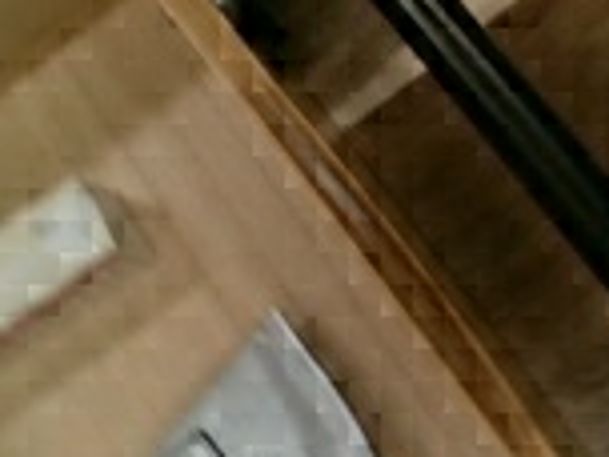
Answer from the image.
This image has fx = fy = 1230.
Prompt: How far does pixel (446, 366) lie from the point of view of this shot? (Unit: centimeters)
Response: 31.9 cm

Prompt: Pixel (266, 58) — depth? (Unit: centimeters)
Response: 36.5 cm

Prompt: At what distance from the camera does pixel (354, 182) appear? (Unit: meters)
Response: 0.349 m

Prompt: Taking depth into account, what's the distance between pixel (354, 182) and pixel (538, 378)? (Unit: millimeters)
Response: 106 mm

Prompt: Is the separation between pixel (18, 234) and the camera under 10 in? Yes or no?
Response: No

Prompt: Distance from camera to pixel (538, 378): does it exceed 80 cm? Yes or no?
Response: No

